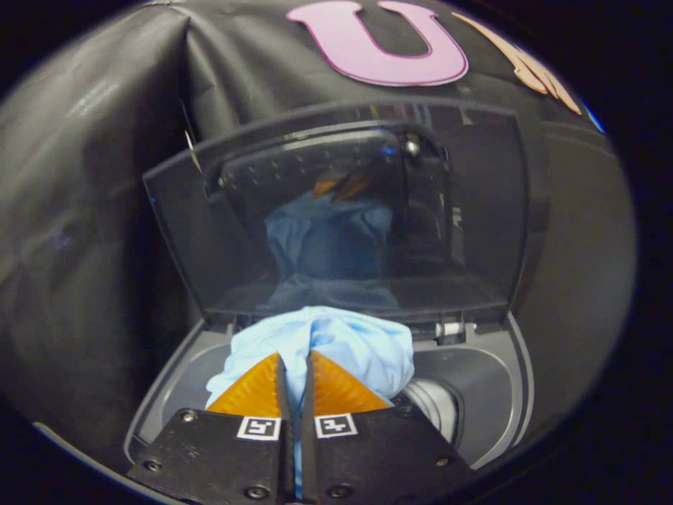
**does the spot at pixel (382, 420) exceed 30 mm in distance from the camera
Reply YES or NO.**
YES

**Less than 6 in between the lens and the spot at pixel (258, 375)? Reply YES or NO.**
YES

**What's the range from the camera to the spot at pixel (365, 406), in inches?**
I'd say 3.1 in.

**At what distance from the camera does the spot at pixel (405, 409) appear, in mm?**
Looks like 68 mm.

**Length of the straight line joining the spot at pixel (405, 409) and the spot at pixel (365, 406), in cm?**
The distance is about 1.9 cm.

